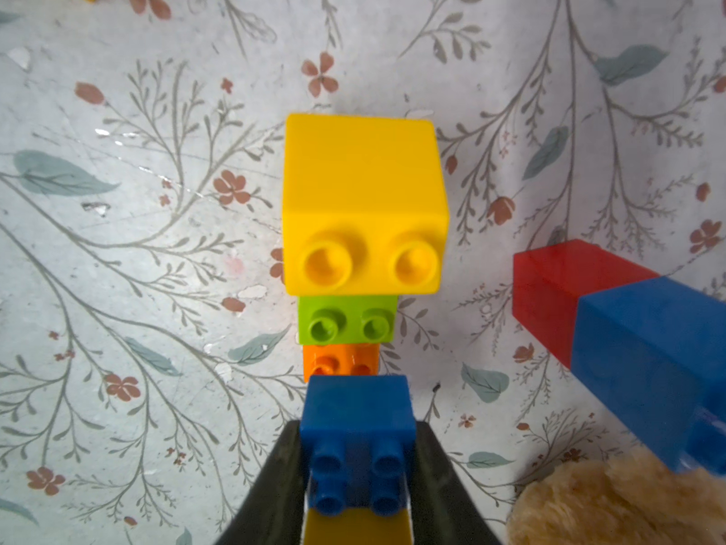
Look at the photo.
### How far off is the surface at (2, 126) from whoever took this picture?
a) 0.150 metres
b) 0.098 metres
b)

### What's the distance to the blue brick at (357, 409) from the camera position?
a) 0.087 metres
b) 0.040 metres
a)

### Camera distance of the red-and-blue bar at (623, 330)?
a) 0.092 metres
b) 0.145 metres
c) 0.228 metres
a)

### How much farther off is the surface at (68, 525) than the surface at (26, 60)?
a) 0.079 metres
b) 0.041 metres
a)

### What's the range from the camera to the surface at (30, 281)?
a) 0.058 metres
b) 0.487 metres
c) 0.239 metres
d) 0.117 metres
d)

### Would the surface at (56, 95) be farther from the viewpoint than the surface at (541, 94)?
a) No
b) Yes
a)

### the depth at the surface at (621, 73)?
a) 0.118 metres
b) 0.059 metres
c) 0.083 metres
d) 0.167 metres
a)

### What distance is there between the blue brick at (357, 409) and the red-and-blue bar at (623, 330)?
a) 0.081 metres
b) 0.127 metres
a)

